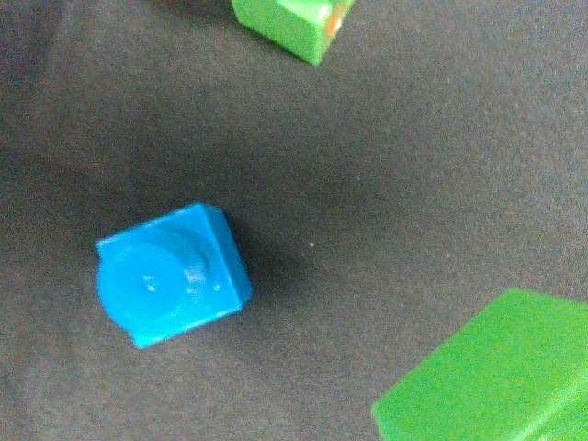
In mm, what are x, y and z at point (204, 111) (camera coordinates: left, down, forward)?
(31, -37, 190)

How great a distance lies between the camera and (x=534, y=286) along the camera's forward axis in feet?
0.62

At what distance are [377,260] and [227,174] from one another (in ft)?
0.19

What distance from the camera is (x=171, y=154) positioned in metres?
0.19

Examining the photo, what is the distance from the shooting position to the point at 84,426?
19.2cm

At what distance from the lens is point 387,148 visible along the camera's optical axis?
0.620 feet

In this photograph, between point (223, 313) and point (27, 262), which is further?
point (27, 262)

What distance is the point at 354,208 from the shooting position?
189 mm

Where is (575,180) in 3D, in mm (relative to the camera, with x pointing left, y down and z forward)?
(-93, -14, 188)

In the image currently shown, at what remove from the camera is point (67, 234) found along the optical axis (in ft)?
0.63

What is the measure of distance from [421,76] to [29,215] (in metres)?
0.14

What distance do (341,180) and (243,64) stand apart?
51mm

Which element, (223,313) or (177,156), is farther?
(177,156)

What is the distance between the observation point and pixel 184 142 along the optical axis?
19.0 centimetres

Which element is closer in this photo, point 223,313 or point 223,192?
point 223,313

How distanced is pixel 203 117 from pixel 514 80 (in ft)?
0.34

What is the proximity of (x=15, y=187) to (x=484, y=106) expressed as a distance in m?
0.16

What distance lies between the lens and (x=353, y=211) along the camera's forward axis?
189mm

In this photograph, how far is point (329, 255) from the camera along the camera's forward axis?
19.0 centimetres

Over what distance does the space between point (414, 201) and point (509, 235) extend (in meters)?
0.03

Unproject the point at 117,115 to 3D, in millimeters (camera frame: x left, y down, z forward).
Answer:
(60, -36, 191)
